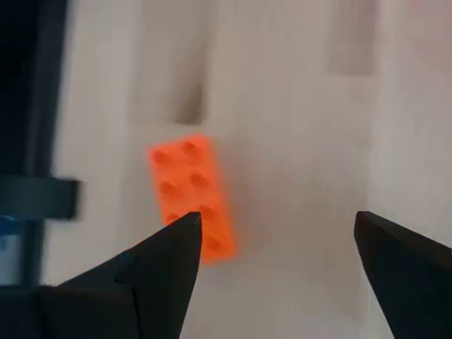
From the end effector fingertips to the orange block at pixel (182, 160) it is 7 centimeters.
